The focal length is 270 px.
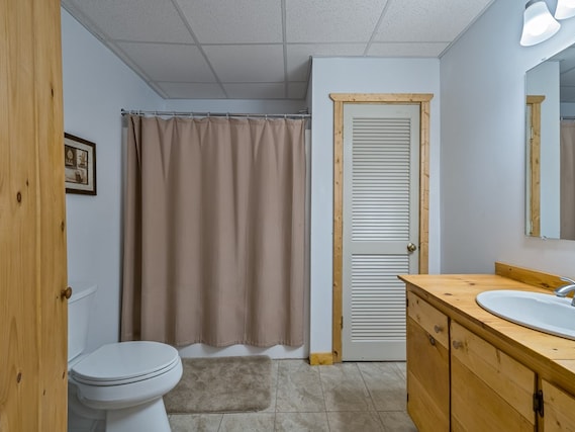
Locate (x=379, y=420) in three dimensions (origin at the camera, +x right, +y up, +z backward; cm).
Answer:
(53, -118, -155)

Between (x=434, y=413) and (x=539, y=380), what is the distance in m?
0.66

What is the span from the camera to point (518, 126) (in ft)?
4.49

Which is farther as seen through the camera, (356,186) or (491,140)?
(356,186)

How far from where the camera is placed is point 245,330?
2163mm

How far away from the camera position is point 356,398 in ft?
5.68

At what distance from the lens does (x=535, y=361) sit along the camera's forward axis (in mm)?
668

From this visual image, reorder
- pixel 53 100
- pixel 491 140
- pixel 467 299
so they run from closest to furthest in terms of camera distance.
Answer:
pixel 53 100
pixel 467 299
pixel 491 140

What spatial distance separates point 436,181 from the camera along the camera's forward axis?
2.10m

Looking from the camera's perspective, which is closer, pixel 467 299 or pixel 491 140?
pixel 467 299

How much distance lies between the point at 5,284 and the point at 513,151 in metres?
1.99

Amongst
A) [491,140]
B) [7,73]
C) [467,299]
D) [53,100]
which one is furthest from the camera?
[491,140]

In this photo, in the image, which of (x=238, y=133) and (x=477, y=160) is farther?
(x=238, y=133)

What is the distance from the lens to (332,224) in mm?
2120

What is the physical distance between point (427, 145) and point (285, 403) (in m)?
2.09

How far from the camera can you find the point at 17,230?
0.54 meters

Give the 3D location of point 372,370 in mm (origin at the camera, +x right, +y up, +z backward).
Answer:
(640, -1163, -2018)

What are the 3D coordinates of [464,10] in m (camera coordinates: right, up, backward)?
(1.07, 1.23, -1.61)

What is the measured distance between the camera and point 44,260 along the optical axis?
2.02 ft

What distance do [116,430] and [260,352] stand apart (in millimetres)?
1060

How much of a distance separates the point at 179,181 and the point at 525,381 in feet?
7.13

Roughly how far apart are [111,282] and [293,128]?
1822 millimetres

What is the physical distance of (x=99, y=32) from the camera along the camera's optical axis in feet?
5.95
